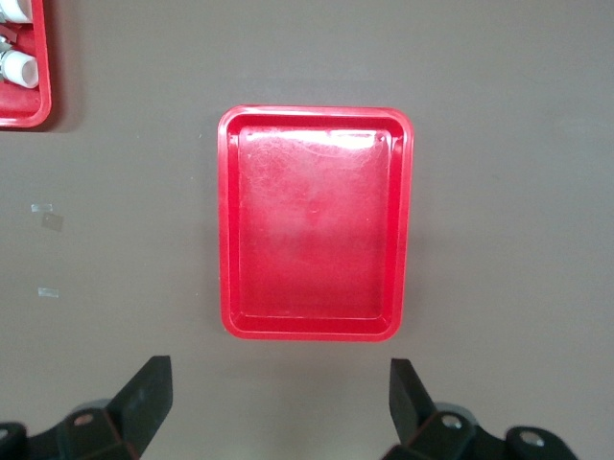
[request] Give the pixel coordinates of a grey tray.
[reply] Can't see any grey tray.
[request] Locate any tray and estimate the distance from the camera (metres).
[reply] <314, 225>, 0.547 meters
